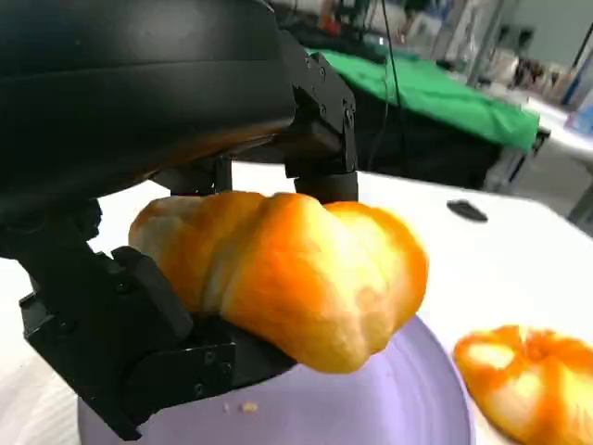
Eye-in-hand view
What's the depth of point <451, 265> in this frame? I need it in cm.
About 37.4 centimeters
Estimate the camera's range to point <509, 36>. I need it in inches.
About 44.2 inches
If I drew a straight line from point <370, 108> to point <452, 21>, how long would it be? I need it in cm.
About 510.7 centimeters
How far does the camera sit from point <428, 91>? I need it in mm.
About 745 millimeters
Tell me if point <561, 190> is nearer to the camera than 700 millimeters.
No
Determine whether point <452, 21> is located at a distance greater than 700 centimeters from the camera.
No
